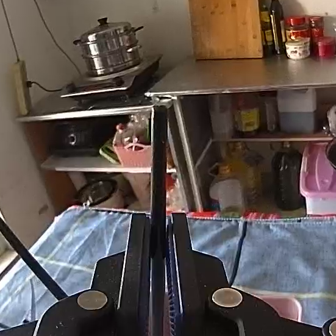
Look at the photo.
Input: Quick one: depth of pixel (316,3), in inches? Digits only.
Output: 53.0
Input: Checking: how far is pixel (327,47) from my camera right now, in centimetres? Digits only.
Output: 131.2
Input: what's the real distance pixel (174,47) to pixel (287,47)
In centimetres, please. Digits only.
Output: 54.3
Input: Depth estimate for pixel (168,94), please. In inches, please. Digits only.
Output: 50.9
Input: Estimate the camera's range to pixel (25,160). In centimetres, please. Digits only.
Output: 164.0
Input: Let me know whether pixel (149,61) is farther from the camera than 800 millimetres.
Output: Yep
